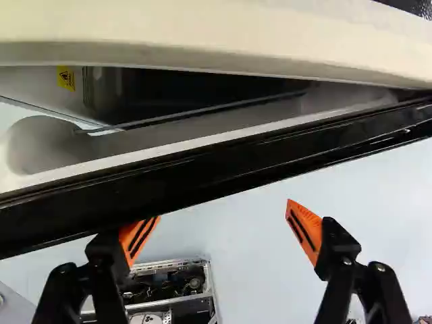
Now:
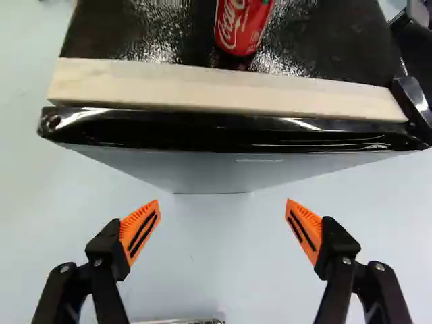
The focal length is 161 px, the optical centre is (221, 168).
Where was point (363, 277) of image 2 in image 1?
on the gripper
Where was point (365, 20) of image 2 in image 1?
out of view
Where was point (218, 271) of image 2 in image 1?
[205, 221]
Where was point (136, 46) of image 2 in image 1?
out of view
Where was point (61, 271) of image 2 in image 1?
on the gripper
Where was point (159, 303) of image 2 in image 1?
[151, 248]
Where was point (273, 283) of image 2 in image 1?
[254, 230]
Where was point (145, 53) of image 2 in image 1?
out of view
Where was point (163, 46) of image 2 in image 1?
out of view
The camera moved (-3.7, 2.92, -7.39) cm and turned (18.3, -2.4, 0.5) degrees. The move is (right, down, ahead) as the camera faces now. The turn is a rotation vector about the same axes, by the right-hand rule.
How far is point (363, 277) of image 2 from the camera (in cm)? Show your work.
Same point in image 1: it moves with the camera, so can't triangulate
Depth by eye ≈ 10.0 cm
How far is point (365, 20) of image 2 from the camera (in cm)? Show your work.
Same point in image 1: out of view, so can't triangulate
Depth by eye ≈ 24.6 cm
